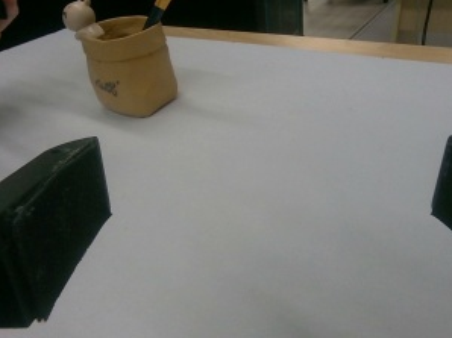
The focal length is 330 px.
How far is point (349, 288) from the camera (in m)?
0.16
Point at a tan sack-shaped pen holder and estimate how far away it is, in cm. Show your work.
Location: (132, 76)
Opposite edges: (89, 77), (169, 57)
Size in pixels = √((169 - 89)² + (77 - 57)²) = 82 px
True size ≈ 7.8 cm
Depth = focal length · true size / size in pixels = 330 · 7.8 / 82 = 31.4 cm
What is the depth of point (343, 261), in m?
0.17
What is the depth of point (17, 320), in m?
0.06
